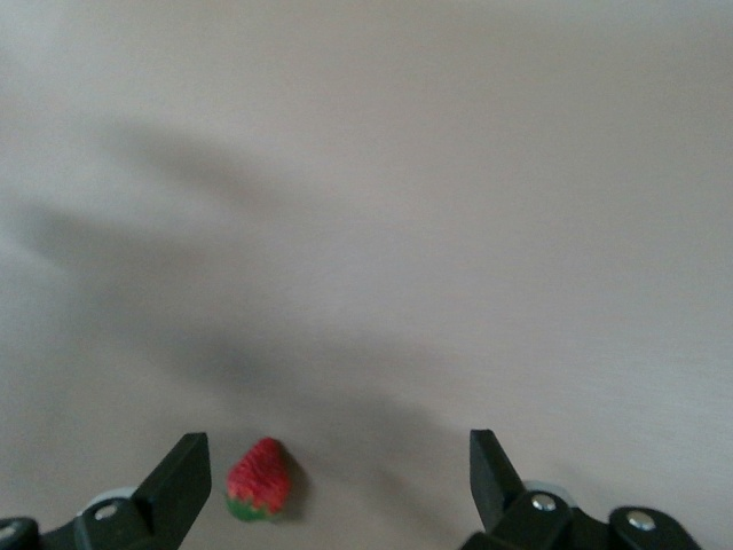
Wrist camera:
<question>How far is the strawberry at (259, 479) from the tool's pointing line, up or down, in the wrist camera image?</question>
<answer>Down: 1.9 inches</answer>
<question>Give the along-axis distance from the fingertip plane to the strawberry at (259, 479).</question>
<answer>2.1 inches</answer>
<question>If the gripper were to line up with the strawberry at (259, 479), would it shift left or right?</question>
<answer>Left</answer>
